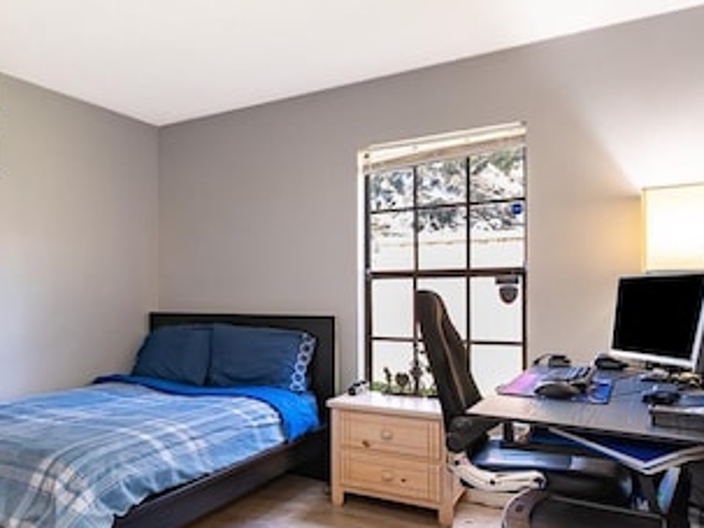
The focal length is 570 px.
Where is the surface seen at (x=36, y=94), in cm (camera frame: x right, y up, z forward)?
(-212, 114, 350)

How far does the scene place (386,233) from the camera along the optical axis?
4.01 metres

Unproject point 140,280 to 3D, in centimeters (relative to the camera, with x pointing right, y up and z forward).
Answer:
(-175, -13, 439)

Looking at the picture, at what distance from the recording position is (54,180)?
3.63 metres

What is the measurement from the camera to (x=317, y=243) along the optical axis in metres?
4.01

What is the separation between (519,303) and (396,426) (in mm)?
1050

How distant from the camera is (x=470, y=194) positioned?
3.81 m

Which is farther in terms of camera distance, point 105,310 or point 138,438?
point 105,310

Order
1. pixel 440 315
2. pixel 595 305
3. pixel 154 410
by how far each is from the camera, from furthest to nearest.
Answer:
pixel 595 305, pixel 154 410, pixel 440 315

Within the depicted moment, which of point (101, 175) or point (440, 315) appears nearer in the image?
point (440, 315)

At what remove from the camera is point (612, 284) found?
3340 mm

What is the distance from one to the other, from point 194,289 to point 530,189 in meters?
2.49

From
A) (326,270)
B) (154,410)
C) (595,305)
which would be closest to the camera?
(154,410)

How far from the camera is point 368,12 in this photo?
2985mm

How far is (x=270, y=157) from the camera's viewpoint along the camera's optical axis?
4179mm

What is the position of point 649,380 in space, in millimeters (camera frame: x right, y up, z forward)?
(1148, -478, 2596)

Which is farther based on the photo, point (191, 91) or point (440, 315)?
point (191, 91)

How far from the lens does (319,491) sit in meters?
3.57

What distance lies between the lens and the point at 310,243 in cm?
403

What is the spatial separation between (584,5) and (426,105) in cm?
96

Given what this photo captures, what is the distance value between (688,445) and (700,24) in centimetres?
238

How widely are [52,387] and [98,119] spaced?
6.54ft

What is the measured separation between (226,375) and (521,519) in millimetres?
2547
